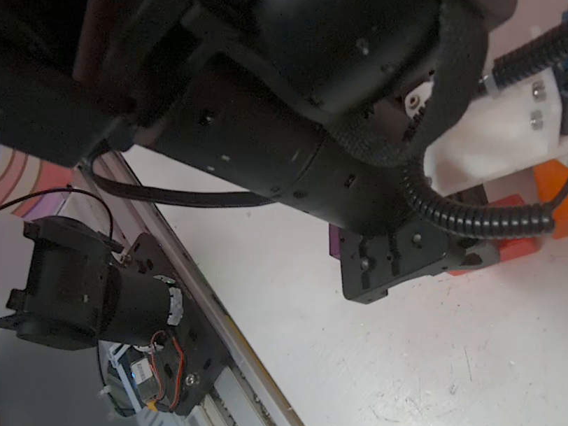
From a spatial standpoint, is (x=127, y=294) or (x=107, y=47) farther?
(x=127, y=294)

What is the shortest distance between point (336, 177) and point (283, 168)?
0.022 meters

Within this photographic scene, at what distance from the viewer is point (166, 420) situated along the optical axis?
17.96 inches

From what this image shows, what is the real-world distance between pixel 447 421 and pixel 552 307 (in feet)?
0.322

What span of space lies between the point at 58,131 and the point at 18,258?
0.266 meters

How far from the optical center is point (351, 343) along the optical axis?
35.3 centimetres

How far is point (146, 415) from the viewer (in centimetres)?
47.7

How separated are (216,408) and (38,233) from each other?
18.4cm

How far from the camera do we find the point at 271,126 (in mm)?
170

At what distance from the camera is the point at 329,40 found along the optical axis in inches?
5.04

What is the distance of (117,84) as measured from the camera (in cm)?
14.6

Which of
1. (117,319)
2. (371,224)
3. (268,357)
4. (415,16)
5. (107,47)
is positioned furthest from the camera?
(117,319)

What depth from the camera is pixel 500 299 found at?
0.286 meters

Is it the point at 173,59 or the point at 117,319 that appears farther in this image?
the point at 117,319

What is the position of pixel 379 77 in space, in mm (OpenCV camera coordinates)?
(27, -35, 134)

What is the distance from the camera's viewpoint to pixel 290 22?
13.0cm

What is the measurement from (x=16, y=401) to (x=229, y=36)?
2.104 feet

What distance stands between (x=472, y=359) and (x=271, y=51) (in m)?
0.232

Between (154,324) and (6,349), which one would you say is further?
(6,349)

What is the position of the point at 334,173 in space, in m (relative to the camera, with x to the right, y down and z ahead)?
(0.021, -0.014, 0.189)

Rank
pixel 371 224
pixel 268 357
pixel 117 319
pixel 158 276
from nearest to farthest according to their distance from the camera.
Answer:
pixel 371 224 < pixel 268 357 < pixel 117 319 < pixel 158 276

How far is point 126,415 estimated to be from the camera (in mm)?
494

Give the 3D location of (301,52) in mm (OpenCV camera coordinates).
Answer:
(6, -38, 133)
